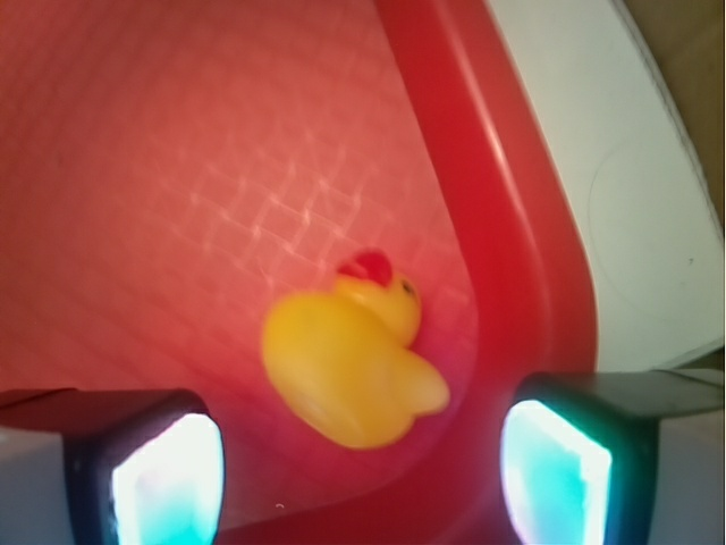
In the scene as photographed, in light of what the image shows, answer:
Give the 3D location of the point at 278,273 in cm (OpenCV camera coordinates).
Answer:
(-1.6, -0.1, 9.2)

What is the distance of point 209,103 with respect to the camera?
0.095 metres

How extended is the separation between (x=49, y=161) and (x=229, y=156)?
5.0 cm

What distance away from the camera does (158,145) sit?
0.094 m

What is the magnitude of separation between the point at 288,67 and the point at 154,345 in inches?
3.10

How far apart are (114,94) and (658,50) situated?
145 mm

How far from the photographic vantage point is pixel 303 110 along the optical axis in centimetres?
9.4

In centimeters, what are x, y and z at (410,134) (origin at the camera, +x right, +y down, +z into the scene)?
(1.6, -3.6, 9.4)

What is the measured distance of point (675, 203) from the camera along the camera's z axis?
88 mm

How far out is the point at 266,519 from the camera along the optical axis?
9.0 cm

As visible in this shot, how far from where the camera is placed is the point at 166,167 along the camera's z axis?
94 millimetres

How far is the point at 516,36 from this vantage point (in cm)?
9.2

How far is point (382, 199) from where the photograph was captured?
0.304 ft

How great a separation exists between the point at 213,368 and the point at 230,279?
2.2cm

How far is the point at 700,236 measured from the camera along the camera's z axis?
0.285ft

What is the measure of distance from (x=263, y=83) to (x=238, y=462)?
3.78 inches

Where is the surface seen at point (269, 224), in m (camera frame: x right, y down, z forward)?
(-0.019, -0.013, 0.093)

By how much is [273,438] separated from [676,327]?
104 millimetres
